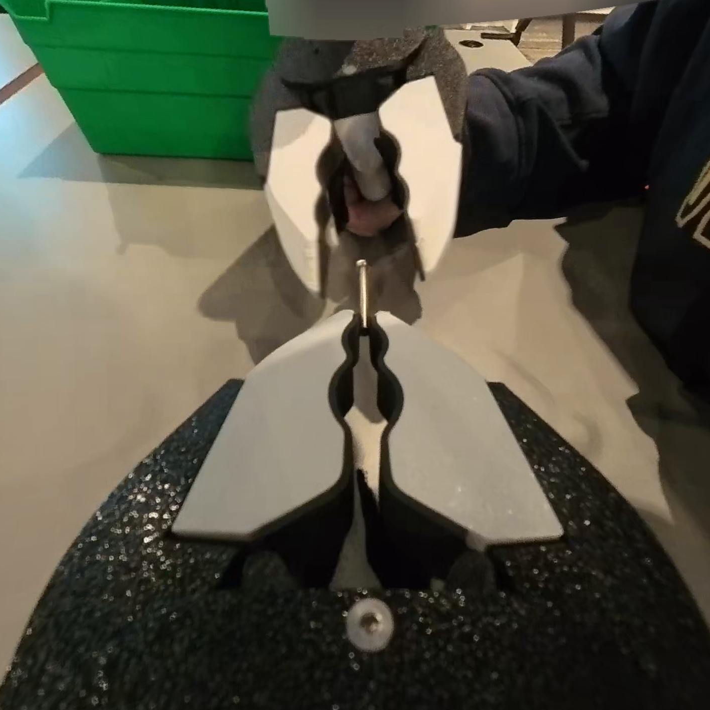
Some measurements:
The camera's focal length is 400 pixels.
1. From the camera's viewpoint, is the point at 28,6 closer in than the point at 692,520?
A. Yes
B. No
B. No
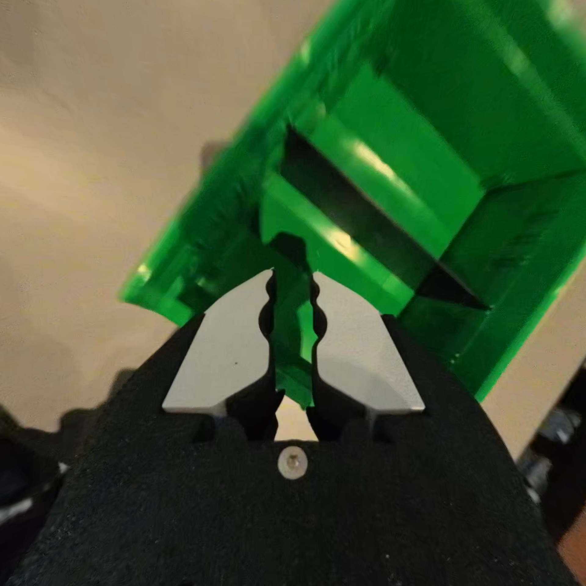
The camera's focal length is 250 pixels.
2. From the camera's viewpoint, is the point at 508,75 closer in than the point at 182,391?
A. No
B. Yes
A. No
